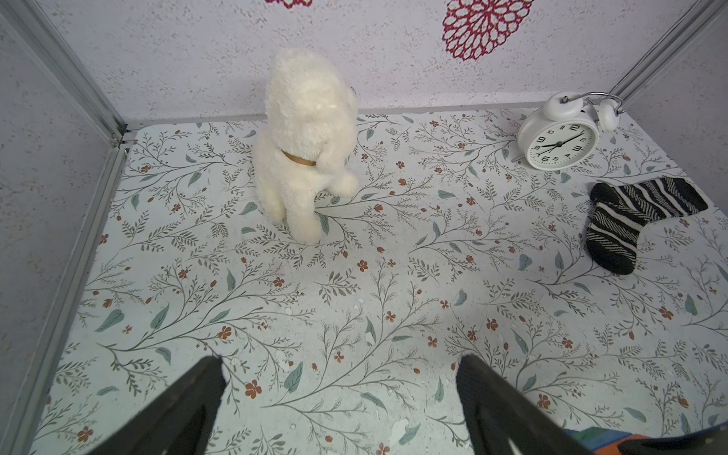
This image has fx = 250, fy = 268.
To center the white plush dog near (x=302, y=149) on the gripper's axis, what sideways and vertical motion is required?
left 5.0 centimeters, then up 3.0 centimeters
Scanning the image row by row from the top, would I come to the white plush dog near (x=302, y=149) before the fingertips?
yes
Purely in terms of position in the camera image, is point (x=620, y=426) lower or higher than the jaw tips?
lower
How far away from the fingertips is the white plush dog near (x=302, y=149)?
23.9 centimeters
